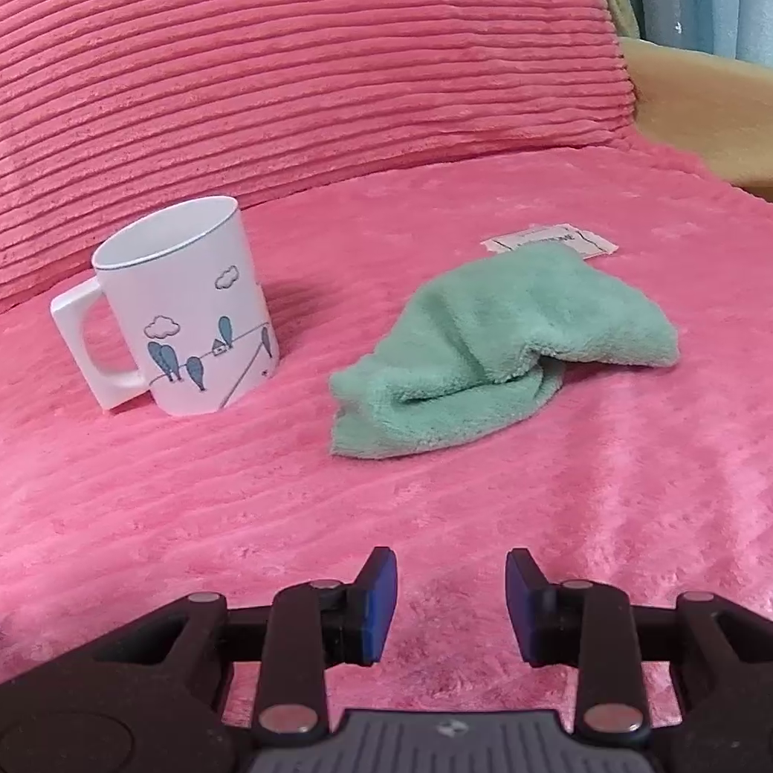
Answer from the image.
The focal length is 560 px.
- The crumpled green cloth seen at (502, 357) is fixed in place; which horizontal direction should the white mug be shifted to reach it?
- right
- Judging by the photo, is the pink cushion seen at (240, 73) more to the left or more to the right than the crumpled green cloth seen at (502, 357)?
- left
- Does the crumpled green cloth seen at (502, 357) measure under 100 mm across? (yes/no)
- yes
